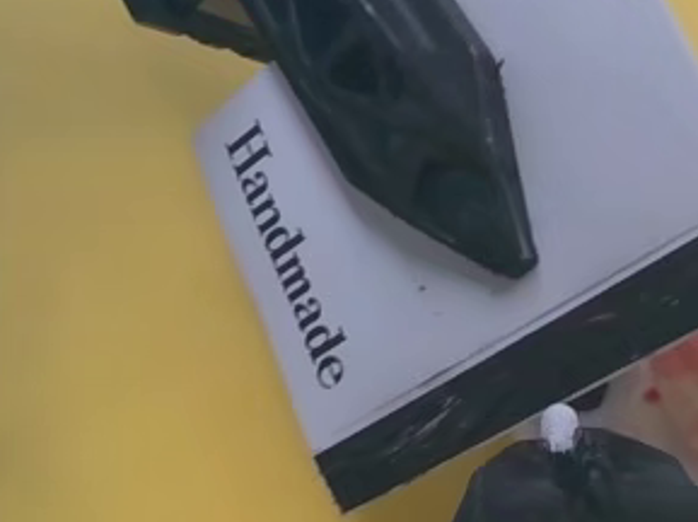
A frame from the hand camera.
- Give me the depth of the surface at (670, 27). I need it in centimeters. Roughly is fine. Leave out the unit.
= 13
- I'm trying to figure out if the surface at (175, 511) or the surface at (339, 448) is closer to the camera. Which?
= surface at (339, 448)
- How far off is the surface at (373, 300) from whoever took this picture? I need it in centimeters. Roughly is fine. Leave out the unit.
= 16
- Any idea how far the surface at (175, 511) is from the surface at (373, 300)? I need it in centimeters. Roughly is fine. Leave out the unit.
= 9
- Give me the depth of the surface at (547, 230). I need it in centimeters. Roughly is fine. Leave out the unit.
= 14
- From where the camera is, is the surface at (629, 293) the more distant one compared to the surface at (365, 286)? Reply YES or NO.
= NO
